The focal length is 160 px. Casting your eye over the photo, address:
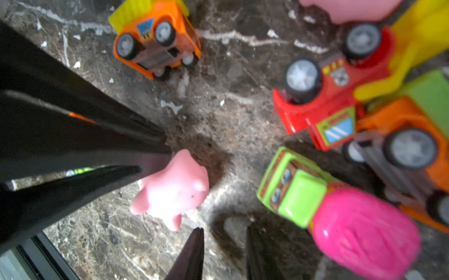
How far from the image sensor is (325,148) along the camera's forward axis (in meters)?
0.066

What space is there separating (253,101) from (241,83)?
1.3 cm

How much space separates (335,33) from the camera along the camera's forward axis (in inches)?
3.19

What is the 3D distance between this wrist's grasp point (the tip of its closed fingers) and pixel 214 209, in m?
0.014

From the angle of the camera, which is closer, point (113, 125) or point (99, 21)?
point (113, 125)

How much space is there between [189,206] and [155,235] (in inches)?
2.40

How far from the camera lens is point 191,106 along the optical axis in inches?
4.24

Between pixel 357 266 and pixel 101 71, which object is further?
pixel 101 71

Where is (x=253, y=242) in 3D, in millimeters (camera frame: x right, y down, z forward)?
(15, 45, 76)

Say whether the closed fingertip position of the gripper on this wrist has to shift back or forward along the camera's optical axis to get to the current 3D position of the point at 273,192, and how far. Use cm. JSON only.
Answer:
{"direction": "back", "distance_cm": 2.2}

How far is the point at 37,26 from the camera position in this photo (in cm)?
15.8

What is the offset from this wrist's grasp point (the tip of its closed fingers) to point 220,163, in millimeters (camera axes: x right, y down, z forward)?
(-2, -39, 7)

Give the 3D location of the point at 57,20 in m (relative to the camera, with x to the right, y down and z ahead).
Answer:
(-0.156, -0.109, 0.149)

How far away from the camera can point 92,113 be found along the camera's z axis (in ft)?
0.210

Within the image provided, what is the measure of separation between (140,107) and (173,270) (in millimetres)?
104

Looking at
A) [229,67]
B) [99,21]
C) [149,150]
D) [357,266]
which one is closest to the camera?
[357,266]

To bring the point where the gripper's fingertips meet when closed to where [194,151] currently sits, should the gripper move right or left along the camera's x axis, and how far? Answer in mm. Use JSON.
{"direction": "left", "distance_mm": 20}

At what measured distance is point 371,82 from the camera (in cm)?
5.7

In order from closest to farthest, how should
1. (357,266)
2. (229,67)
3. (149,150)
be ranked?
1. (357,266)
2. (149,150)
3. (229,67)

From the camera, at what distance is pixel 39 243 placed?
0.550 ft

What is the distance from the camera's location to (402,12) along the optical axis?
0.073 metres

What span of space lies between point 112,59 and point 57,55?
2.84 inches

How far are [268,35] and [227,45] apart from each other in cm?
2.5

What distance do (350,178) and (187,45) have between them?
111 mm

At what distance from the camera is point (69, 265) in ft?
0.505

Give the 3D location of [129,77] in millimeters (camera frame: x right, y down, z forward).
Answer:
(-73, -49, 124)
